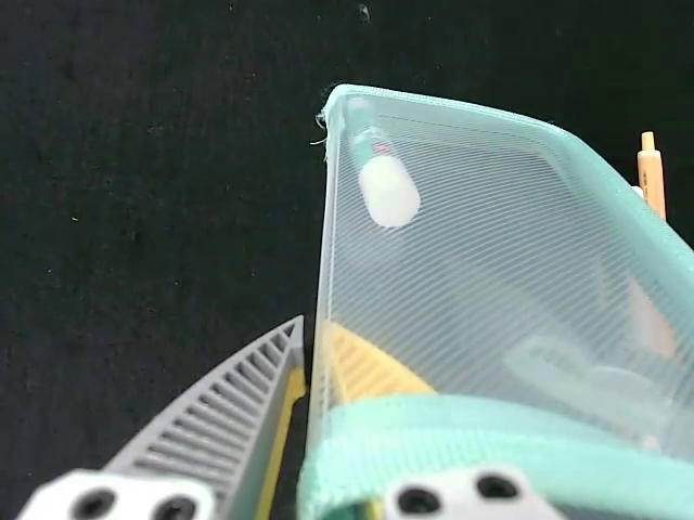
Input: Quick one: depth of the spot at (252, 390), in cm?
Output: approximately 10.7 centimeters
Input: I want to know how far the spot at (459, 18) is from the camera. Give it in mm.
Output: approximately 252 millimeters
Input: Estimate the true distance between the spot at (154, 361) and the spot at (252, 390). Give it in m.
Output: approximately 0.150 meters
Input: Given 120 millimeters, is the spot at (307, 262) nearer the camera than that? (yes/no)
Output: no
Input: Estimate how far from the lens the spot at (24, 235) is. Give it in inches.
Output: approximately 9.2 inches
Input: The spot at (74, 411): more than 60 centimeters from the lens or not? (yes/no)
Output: no
